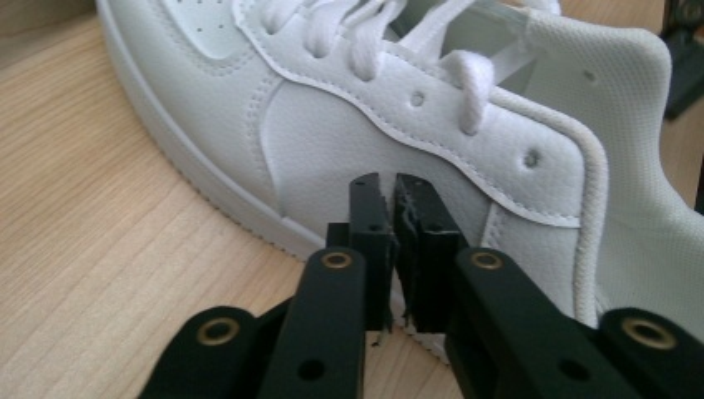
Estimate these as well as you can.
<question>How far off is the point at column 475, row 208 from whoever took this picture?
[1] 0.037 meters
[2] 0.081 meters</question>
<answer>2</answer>
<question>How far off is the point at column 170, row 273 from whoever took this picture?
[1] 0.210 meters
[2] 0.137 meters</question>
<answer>2</answer>
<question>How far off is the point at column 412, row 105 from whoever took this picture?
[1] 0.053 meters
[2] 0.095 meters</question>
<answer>2</answer>
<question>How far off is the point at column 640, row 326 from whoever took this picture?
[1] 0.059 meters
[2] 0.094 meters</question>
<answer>1</answer>
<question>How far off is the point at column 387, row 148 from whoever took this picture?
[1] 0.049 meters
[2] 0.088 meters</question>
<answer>2</answer>
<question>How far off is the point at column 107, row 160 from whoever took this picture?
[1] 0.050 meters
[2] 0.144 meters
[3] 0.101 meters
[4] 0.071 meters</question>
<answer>2</answer>
